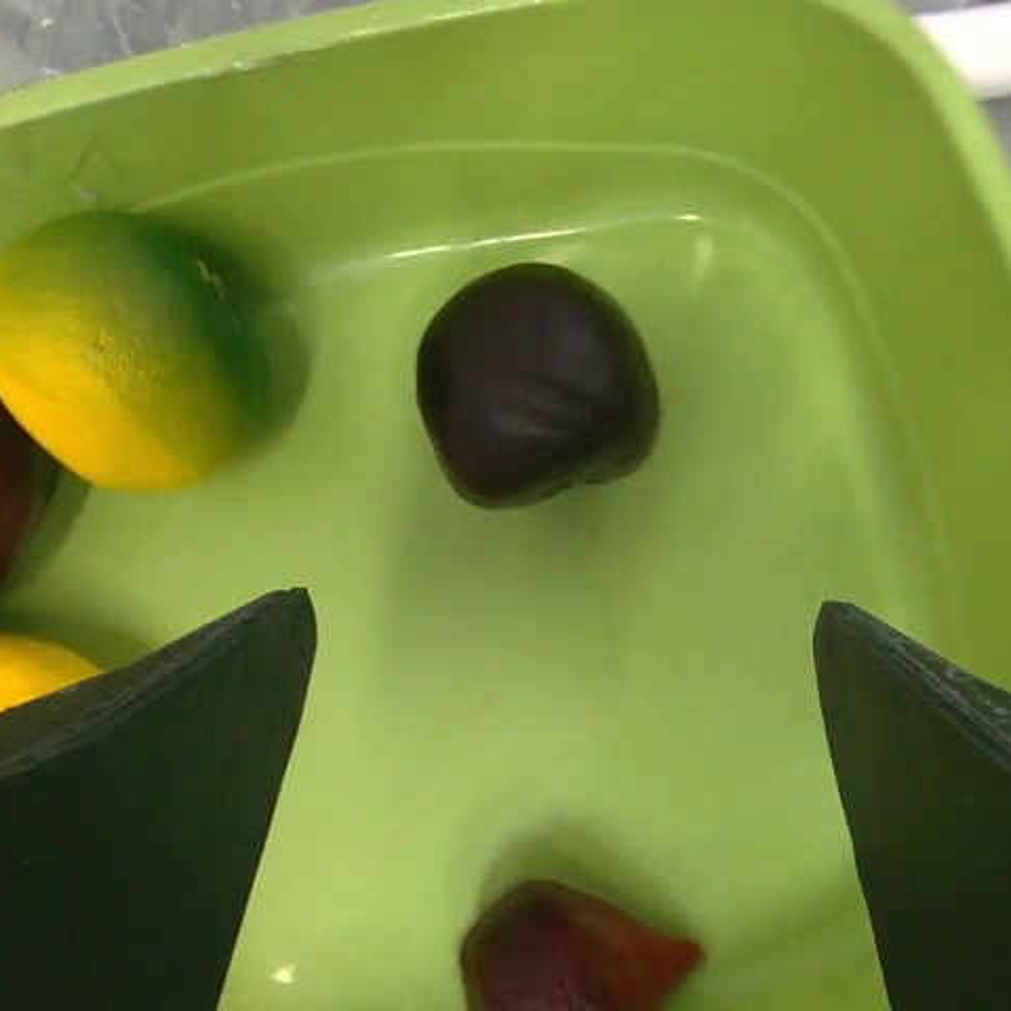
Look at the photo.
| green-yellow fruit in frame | Y. |
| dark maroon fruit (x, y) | <536, 384> |
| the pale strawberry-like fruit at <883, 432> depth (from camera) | Not in the image. |
